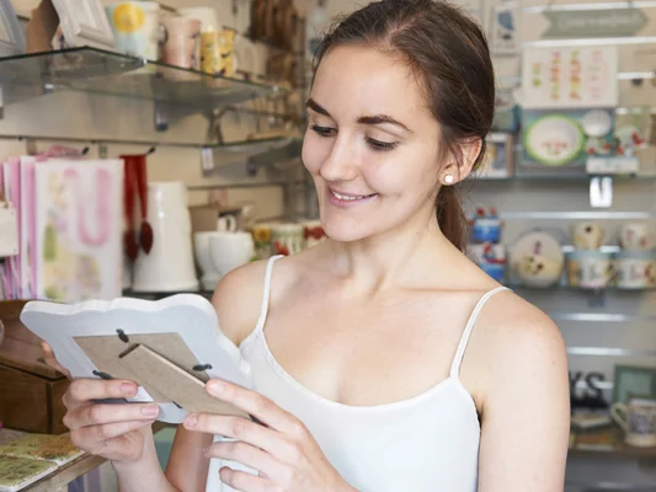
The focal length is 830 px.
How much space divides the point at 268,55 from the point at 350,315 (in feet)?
7.26

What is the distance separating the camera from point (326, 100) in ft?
3.76

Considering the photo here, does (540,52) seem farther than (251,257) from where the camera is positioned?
Yes

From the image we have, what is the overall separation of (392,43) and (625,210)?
2.65 m

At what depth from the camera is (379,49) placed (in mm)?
1170

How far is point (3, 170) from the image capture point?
5.57ft

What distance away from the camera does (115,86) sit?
206 centimetres

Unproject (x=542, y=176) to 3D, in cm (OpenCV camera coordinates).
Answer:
(90, -29, 347)

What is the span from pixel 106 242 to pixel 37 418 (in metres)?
0.57

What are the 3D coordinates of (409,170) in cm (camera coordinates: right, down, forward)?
(11, -10, 115)

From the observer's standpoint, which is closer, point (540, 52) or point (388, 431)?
point (388, 431)

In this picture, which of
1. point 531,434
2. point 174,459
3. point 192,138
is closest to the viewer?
point 531,434

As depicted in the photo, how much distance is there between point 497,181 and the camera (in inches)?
143

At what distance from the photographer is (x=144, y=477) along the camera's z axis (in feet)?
3.89

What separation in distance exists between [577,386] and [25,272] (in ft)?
8.53

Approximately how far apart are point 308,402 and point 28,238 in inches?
32.4

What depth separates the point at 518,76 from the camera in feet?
11.7

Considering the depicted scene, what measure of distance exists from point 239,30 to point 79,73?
4.36ft

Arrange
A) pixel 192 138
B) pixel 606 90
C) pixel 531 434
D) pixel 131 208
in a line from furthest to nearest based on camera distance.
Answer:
pixel 606 90 > pixel 192 138 > pixel 131 208 > pixel 531 434

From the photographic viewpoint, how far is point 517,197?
12.0 feet

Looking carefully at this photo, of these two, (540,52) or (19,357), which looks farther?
(540,52)

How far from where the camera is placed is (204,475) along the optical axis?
1.31 meters

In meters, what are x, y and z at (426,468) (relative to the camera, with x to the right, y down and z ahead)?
(0.14, 0.31, 1.16)
